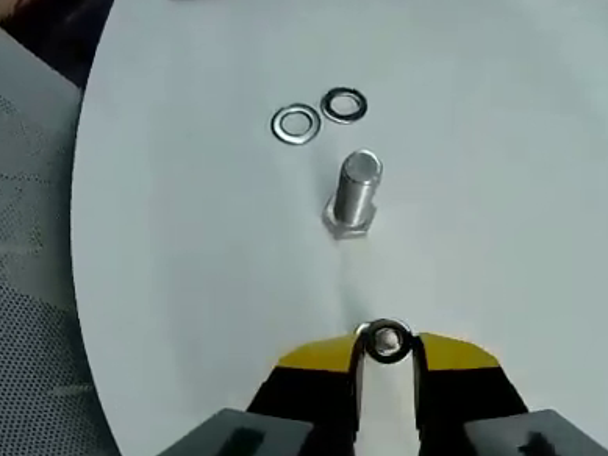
**Question:** How far apart are the spot at (x=411, y=399) and the spot at (x=168, y=383) in real space, point to point? [millimetres] Answer in a sentence.
**Answer:** The spot at (x=411, y=399) and the spot at (x=168, y=383) are 140 millimeters apart.

**Question:** The spot at (x=275, y=205) from the spot at (x=590, y=431), distance? [millimetres] Answer in a sentence.
**Answer:** Measured in 3D, the distance from the spot at (x=275, y=205) to the spot at (x=590, y=431) is 284 millimeters.

**Question:** Is the distance from the camera to the spot at (x=494, y=216) greater than the distance to the spot at (x=168, y=383)?
**Answer:** yep

**Question:** Report the depth value at the spot at (x=411, y=399). [millimetres] Answer in a sentence.
**Answer:** From the lens, the spot at (x=411, y=399) is about 163 millimeters away.

**Question:** What's the distance between the spot at (x=139, y=305) and the spot at (x=305, y=306)? [millimetres] Answer in a sentence.
**Answer:** The straight-line distance between the spot at (x=139, y=305) and the spot at (x=305, y=306) is 104 millimeters.

